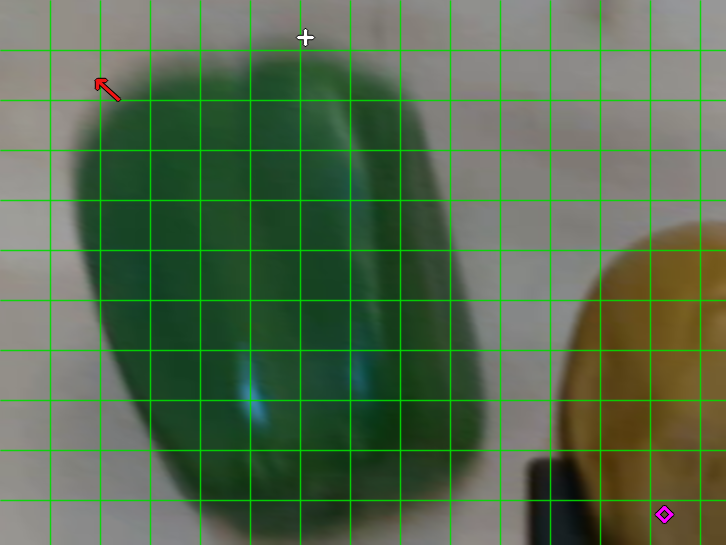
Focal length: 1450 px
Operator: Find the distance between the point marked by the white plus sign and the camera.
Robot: Around 13 inches.
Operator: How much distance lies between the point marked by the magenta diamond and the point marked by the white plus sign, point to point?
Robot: 8 inches
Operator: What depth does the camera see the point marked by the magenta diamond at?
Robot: Roughly 6 inches.
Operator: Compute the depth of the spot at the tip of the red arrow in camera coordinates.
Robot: Depth: 13 inches.
